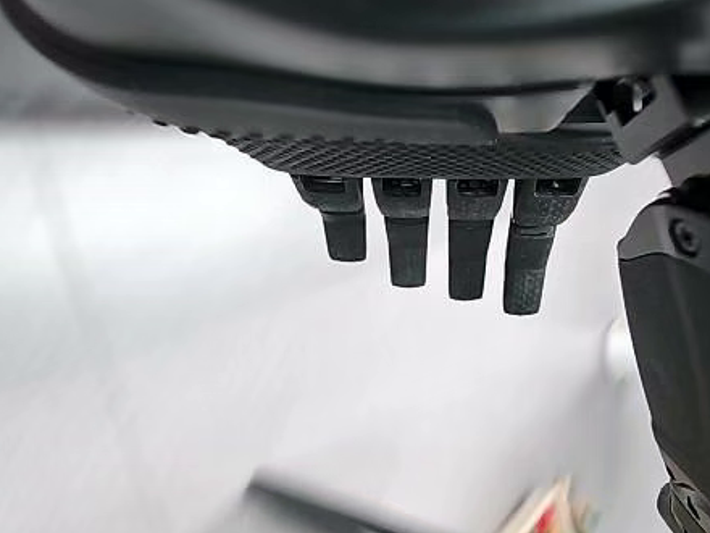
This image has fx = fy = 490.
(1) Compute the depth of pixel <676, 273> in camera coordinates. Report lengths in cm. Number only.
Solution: 6.3
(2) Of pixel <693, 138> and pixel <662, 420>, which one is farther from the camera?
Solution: pixel <662, 420>
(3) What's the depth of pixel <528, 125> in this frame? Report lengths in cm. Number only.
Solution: 6.5
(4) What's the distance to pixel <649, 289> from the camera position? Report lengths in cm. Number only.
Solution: 6.8
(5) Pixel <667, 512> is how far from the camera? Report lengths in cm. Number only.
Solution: 8.9
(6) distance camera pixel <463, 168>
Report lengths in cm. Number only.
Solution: 9.0
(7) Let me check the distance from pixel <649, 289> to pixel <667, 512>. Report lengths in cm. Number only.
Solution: 5.5
